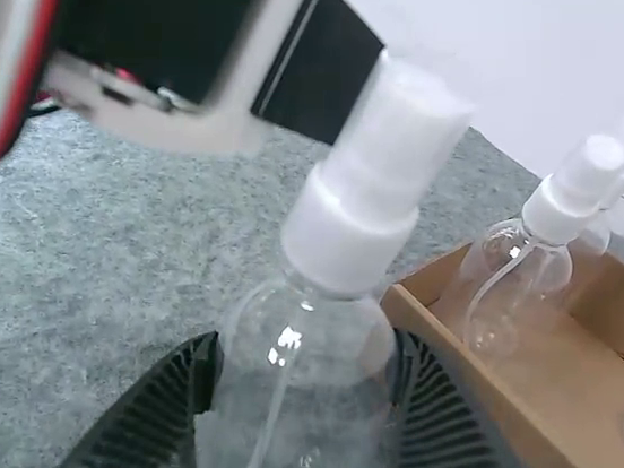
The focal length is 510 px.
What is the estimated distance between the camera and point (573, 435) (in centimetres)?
25.7

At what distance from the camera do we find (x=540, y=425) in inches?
8.11

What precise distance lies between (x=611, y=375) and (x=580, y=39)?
277mm

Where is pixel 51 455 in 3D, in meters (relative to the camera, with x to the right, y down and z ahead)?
(-0.099, 0.084, 0.194)

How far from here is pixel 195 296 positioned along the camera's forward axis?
262mm

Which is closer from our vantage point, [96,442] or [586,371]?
[96,442]

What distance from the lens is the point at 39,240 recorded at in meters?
0.264

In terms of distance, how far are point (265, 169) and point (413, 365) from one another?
0.265m

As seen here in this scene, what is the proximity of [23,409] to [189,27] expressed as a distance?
18.4 cm

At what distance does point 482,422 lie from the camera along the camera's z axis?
0.298 ft

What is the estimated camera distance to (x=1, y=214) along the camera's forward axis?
0.887 feet

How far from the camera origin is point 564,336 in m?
0.307

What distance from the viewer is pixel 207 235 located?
29.7cm

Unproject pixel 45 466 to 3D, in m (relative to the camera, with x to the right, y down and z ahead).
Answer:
(-0.100, 0.087, 0.191)

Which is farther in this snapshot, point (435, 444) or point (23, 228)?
point (23, 228)

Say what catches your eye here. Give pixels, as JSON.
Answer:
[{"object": "bottle", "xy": [304, 381]}]

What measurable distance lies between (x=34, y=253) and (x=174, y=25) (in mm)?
213

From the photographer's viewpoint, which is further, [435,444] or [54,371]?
[54,371]
